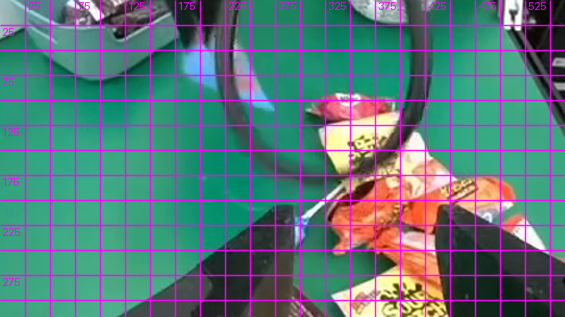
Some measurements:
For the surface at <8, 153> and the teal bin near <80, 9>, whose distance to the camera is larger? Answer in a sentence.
Given the surface at <8, 153> and the teal bin near <80, 9>, the farther one from the lens is the teal bin near <80, 9>.
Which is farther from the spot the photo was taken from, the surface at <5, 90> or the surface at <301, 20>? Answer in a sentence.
When the surface at <5, 90> and the surface at <301, 20> are compared by camera distance, the farther is the surface at <301, 20>.
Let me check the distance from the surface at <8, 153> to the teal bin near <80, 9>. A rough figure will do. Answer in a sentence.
The surface at <8, 153> and the teal bin near <80, 9> are 15 centimeters apart.
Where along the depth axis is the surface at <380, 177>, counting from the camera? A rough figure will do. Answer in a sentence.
By my estimate, the surface at <380, 177> is 33 centimeters from the camera.
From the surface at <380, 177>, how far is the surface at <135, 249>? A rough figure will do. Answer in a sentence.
The distance separating the surface at <380, 177> and the surface at <135, 249> is roughly 16 centimeters.
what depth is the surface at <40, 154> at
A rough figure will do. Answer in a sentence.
From the lens, the surface at <40, 154> is about 35 centimeters away.
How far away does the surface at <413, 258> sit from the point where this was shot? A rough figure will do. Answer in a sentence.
The scene depth at the surface at <413, 258> is 28 centimeters.
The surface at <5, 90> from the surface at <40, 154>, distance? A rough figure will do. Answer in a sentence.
Between the surface at <5, 90> and the surface at <40, 154>, the distance is 8 centimeters.
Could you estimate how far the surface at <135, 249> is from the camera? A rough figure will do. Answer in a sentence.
The estimated depth of the surface at <135, 249> from the camera is 31 centimeters.
